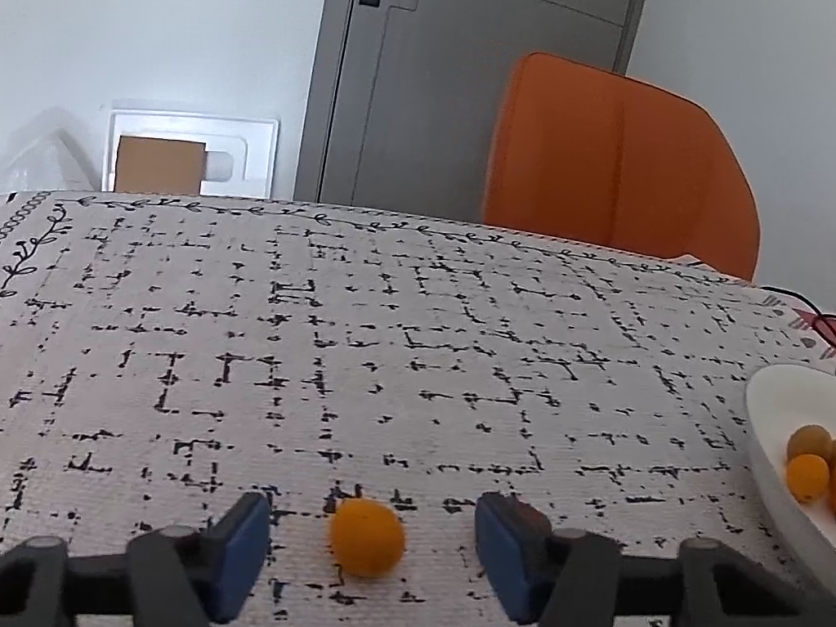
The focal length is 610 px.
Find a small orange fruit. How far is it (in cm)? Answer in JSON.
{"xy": [365, 532], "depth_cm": 18.6}
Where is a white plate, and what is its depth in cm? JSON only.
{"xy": [783, 396], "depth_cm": 28.9}
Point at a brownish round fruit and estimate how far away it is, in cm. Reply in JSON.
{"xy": [811, 441], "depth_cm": 26.3}
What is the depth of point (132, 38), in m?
1.364
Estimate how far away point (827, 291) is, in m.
0.912
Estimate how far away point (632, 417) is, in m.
0.292
